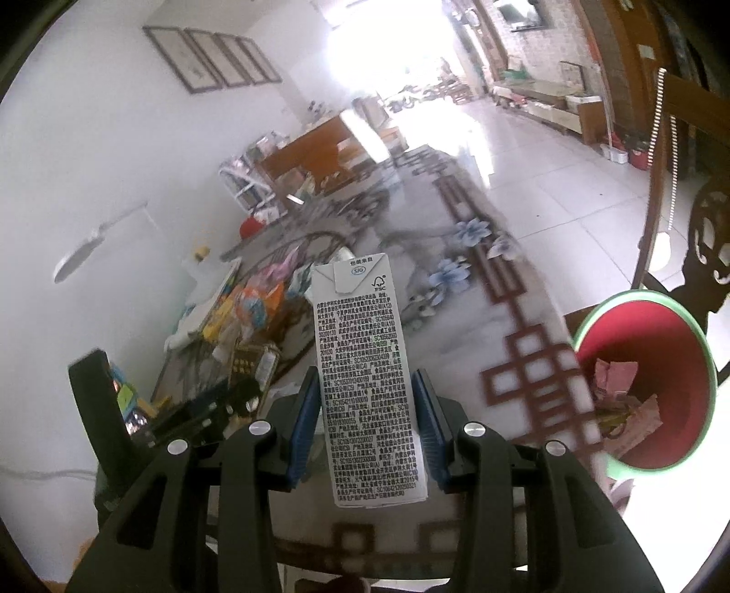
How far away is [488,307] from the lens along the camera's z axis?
287 mm

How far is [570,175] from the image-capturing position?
4.657 ft

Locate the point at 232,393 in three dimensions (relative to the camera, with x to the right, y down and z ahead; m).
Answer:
(-0.107, 0.069, 0.201)

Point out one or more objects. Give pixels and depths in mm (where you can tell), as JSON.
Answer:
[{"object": "milk carton", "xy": [365, 365], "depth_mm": 116}, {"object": "red bin", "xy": [639, 347]}]

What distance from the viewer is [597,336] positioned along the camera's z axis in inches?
11.60

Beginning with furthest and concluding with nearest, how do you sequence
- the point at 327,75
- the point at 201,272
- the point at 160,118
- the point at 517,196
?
the point at 327,75, the point at 517,196, the point at 160,118, the point at 201,272

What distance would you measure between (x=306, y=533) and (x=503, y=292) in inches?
13.20

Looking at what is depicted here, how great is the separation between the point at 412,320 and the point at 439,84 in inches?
203.49

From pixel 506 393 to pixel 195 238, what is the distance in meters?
1.155

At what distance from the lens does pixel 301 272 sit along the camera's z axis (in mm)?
470

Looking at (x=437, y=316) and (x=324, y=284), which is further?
(x=437, y=316)

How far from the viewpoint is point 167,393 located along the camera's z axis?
0.555 metres

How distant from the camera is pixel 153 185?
77.9cm

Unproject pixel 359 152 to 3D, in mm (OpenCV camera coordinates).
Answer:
(-18, -491, 789)

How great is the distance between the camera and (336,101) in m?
3.004

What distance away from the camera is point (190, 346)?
633mm

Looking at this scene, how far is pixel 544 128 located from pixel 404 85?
2.695 metres

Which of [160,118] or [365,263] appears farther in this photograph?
[160,118]
